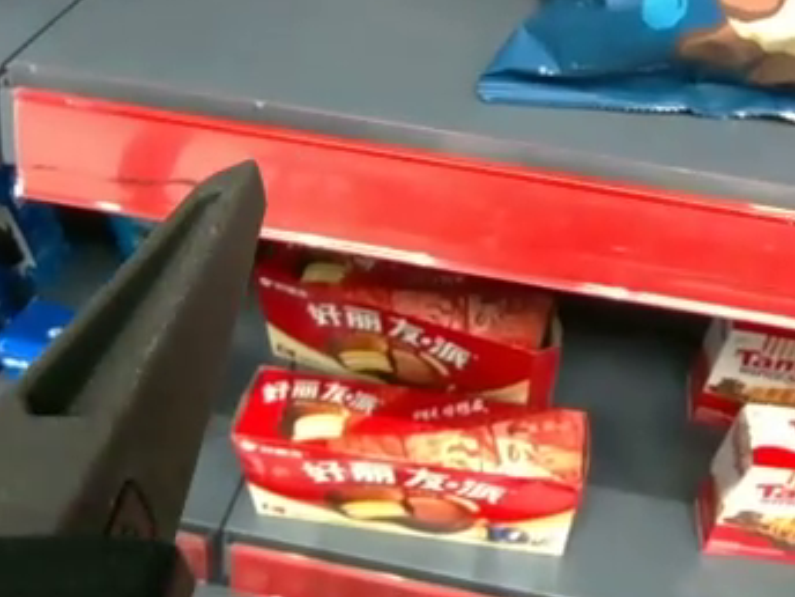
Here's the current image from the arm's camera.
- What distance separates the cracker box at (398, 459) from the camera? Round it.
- ~51 cm
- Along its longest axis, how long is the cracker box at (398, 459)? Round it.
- ~24 cm
